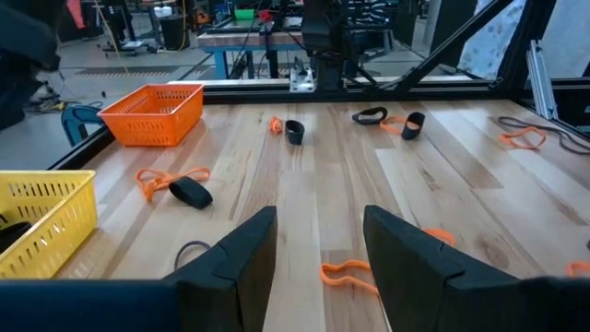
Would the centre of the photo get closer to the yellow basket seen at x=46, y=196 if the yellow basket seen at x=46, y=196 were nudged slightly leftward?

no

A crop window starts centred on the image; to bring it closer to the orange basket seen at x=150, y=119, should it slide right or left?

left

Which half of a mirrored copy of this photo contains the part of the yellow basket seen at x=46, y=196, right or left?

right

